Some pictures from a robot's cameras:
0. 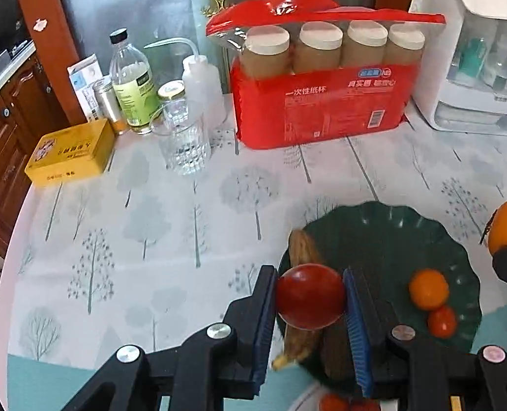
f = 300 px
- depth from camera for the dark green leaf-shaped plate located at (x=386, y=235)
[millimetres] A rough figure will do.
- about 350 mm
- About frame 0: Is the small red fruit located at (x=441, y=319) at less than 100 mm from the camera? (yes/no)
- no
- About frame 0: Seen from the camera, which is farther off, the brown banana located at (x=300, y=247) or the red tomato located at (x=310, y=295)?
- the brown banana
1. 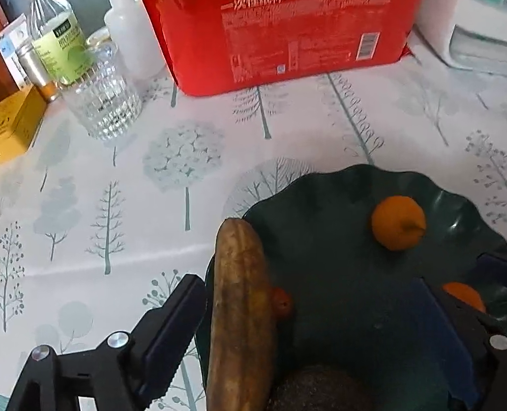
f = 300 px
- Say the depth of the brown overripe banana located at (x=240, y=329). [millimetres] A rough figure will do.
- about 148 mm
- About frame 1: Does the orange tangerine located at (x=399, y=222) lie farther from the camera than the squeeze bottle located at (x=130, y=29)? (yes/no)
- no
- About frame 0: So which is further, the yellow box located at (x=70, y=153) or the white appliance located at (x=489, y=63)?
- the yellow box
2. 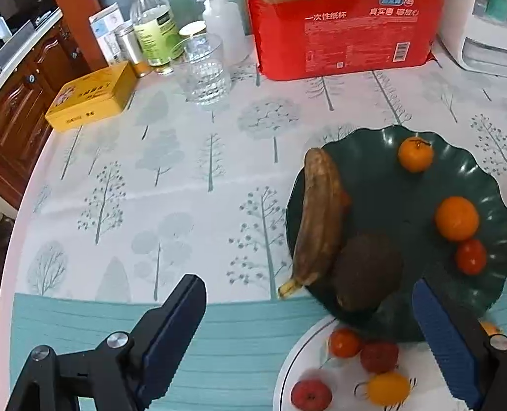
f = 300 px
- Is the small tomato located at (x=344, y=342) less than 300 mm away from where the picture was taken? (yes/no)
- yes
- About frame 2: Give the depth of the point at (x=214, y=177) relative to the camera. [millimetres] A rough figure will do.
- about 368 mm
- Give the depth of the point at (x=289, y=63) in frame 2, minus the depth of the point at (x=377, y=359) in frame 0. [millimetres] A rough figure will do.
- 337 mm
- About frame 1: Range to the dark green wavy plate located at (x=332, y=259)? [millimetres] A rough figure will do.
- about 214 mm
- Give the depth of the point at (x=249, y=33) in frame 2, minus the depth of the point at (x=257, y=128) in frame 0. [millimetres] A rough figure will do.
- 89 mm
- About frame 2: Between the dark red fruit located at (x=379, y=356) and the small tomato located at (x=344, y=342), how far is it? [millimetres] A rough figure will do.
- about 33 mm
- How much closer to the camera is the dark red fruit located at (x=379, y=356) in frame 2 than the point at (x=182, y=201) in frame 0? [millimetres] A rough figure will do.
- 224 mm
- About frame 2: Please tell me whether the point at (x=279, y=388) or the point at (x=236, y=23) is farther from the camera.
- the point at (x=236, y=23)
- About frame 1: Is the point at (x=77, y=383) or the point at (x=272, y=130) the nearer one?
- the point at (x=77, y=383)
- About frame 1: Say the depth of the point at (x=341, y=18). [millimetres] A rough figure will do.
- about 247 mm
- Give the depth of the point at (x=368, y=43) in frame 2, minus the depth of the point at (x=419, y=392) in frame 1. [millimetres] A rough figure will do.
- 210 mm
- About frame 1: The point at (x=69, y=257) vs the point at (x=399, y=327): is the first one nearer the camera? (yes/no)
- no
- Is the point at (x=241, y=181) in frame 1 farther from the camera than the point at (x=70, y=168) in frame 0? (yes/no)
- no
